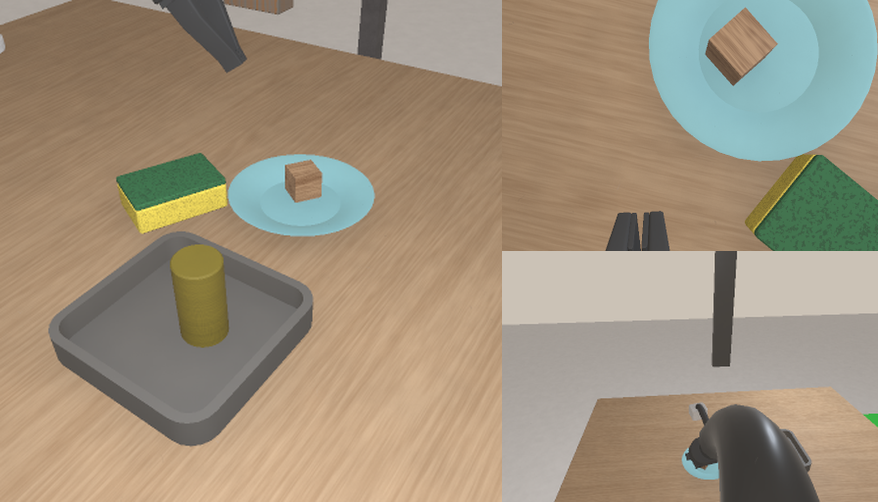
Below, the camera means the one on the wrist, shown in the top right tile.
the plate from gripper fingertips (centimeters): 16.1
the cube @ 739,46 horizontal side vs hand: right
the sponge @ 843,240 fingertip range (centimeters): 13.3
forward gap from the gripper tips along the tool axis to the cube @ 739,46 (centimeters): 11.0
